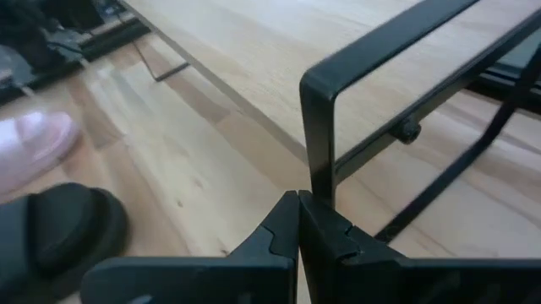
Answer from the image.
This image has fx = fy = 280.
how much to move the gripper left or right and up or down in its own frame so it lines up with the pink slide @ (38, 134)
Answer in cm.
left 29.8cm and down 4.0cm
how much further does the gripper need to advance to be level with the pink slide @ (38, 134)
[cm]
~22.4cm
